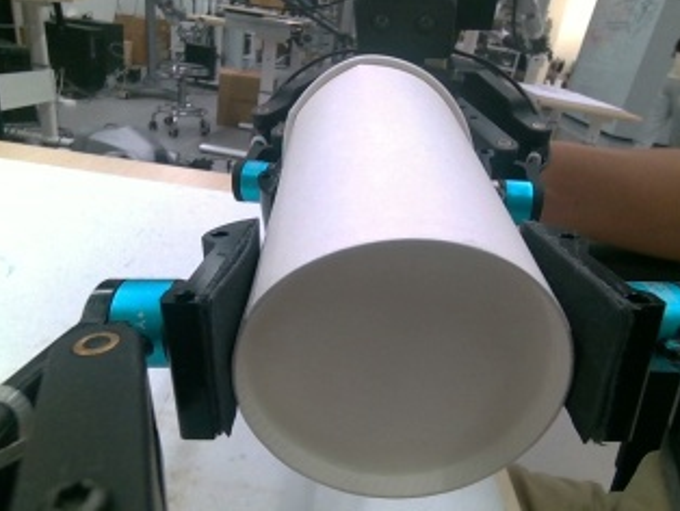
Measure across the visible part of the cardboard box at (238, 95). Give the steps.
Physical size ≈ 34.9 cm
Endpoints: (238, 70), (238, 122)
Size in pixels = 122 − 70 = 52 px
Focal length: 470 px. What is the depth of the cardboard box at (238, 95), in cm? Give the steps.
Distance = focal length × physical size / size in pixels = 470 × 34.9 / 52 = 315.4 cm
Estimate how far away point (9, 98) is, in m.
2.050
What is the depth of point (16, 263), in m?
0.325
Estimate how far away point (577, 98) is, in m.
3.010
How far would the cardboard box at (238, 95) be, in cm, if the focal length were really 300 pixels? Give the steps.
Distance = focal length × physical size / size in pixels = 300 × 34.9 / 52 = 201.3 cm
